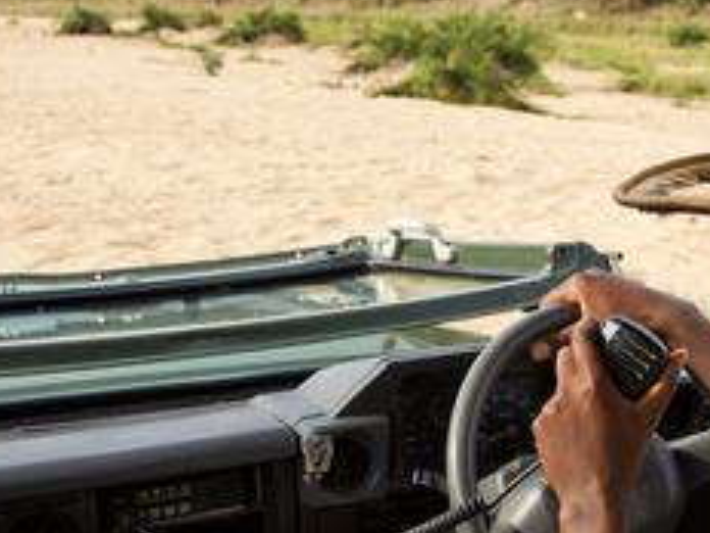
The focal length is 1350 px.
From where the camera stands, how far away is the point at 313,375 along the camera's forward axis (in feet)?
9.77

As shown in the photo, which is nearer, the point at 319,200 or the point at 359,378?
the point at 359,378

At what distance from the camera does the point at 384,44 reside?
2473 centimetres

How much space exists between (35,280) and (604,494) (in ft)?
7.08

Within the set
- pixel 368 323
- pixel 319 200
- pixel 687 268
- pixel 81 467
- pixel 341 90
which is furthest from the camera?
pixel 341 90

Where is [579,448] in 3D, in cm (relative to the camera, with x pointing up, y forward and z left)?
(-27, 198, -33)

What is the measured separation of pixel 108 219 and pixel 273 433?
28.5 ft

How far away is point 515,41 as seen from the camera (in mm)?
23437

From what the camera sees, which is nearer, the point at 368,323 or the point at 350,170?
the point at 368,323

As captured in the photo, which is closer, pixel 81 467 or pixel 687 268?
pixel 81 467

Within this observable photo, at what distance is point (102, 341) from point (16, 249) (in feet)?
24.3

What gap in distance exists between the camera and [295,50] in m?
34.4

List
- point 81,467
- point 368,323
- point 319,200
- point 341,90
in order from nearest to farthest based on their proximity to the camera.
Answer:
point 81,467 → point 368,323 → point 319,200 → point 341,90

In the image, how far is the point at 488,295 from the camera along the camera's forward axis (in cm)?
327

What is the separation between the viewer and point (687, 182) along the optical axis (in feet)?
7.15

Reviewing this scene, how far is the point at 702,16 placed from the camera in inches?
2409

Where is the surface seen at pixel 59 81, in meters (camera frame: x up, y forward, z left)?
(3.19, 23.78, 5.01)

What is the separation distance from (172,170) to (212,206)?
2065mm

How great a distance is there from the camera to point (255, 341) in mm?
3142

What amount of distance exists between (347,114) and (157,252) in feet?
29.1

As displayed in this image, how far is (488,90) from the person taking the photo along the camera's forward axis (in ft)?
70.1

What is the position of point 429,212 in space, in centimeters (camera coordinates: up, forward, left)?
(47, 1171, -66)

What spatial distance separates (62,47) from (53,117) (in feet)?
60.8
